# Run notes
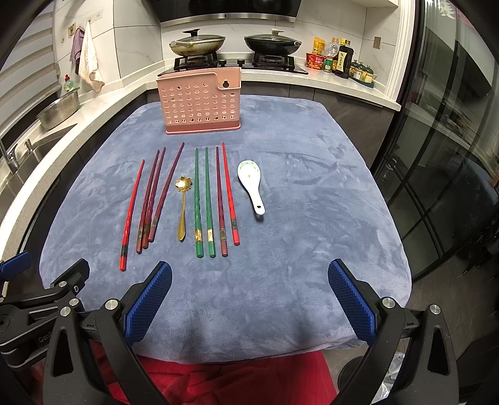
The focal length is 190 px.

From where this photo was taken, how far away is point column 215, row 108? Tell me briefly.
About 38.2 cm from the camera.
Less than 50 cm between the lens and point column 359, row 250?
yes
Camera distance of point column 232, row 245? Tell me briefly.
24.8 cm from the camera.
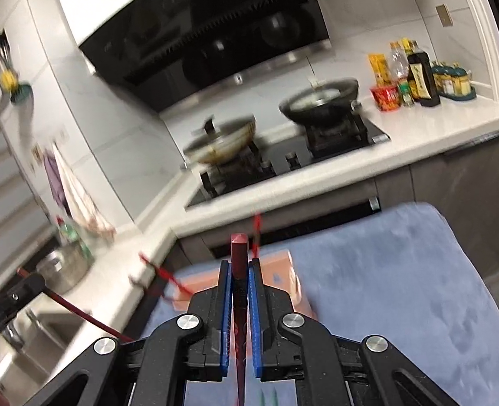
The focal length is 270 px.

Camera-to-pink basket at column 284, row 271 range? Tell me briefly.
That's 38.7 cm.
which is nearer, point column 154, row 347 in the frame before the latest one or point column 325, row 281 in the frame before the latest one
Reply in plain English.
Point column 154, row 347 in the frame before the latest one, by the look of it.
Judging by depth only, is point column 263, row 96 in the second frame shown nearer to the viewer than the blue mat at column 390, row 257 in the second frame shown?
no
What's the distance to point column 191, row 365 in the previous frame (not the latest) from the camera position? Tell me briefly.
Looks like 15.5 cm.
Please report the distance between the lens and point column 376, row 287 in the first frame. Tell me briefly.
Close to 20.6 cm.
